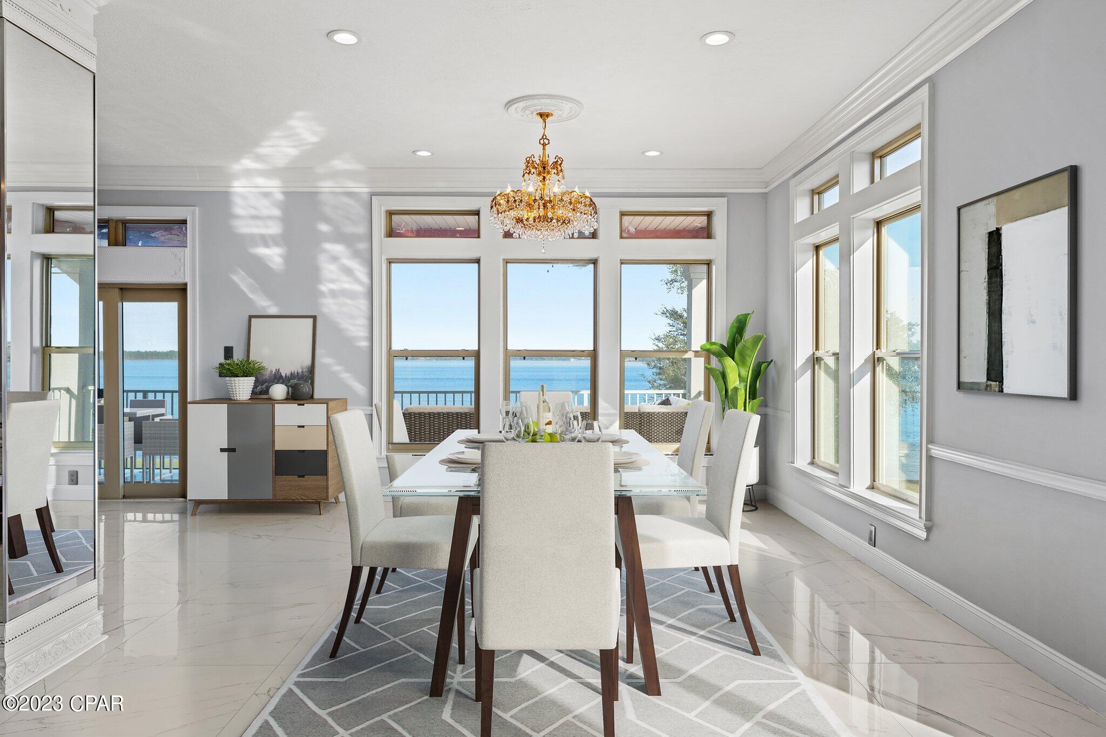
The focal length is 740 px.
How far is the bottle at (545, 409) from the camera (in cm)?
388.5
